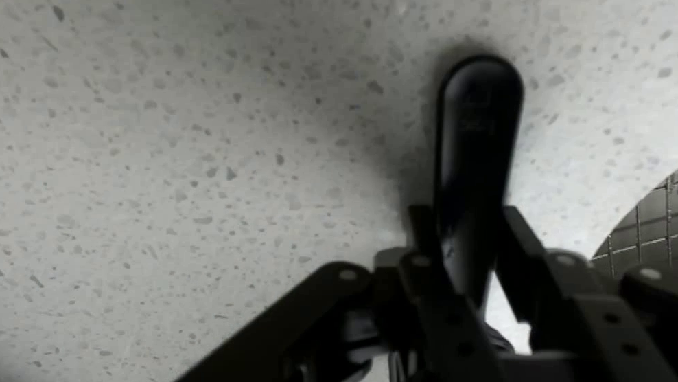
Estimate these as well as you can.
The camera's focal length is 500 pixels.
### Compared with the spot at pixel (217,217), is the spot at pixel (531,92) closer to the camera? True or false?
true

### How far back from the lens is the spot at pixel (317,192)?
about 17 centimetres

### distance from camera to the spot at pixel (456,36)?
about 14 centimetres

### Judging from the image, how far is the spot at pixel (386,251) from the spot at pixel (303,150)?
about 5 centimetres

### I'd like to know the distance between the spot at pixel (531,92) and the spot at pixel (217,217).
about 11 centimetres

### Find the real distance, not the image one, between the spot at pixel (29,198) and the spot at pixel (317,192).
about 9 centimetres

